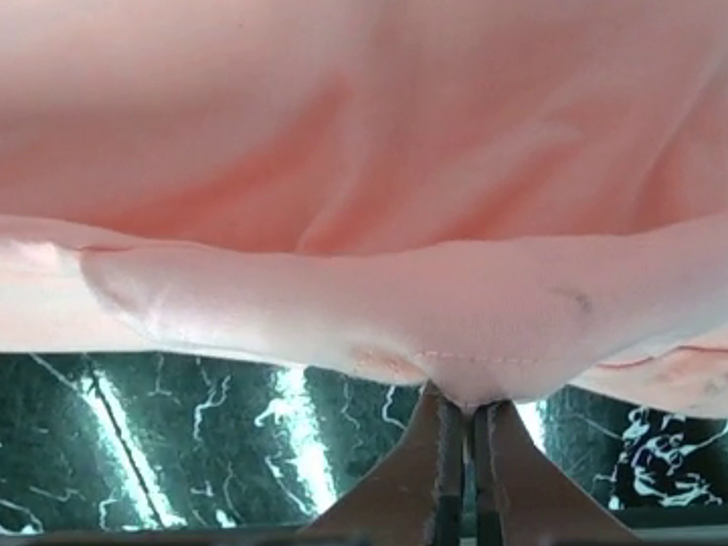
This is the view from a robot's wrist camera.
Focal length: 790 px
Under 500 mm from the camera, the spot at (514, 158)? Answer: yes
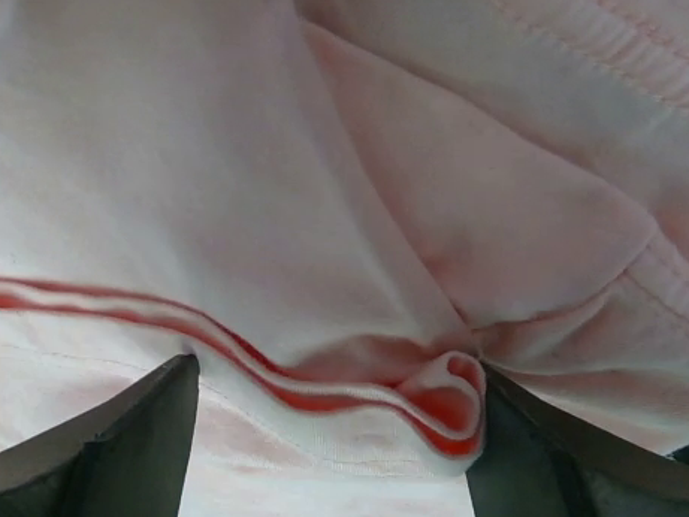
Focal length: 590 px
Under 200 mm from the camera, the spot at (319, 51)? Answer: yes
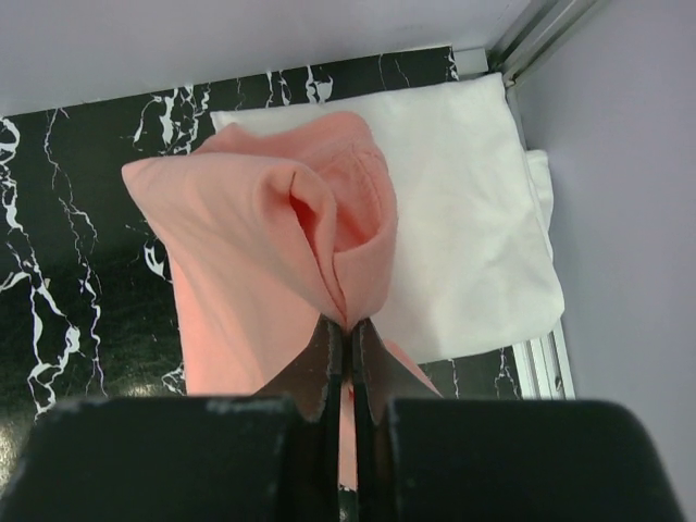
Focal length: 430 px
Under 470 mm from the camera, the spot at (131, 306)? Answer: yes
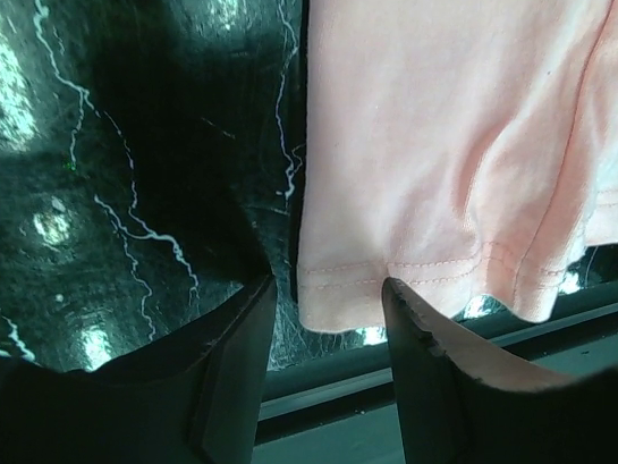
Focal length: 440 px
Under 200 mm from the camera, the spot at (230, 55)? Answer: yes
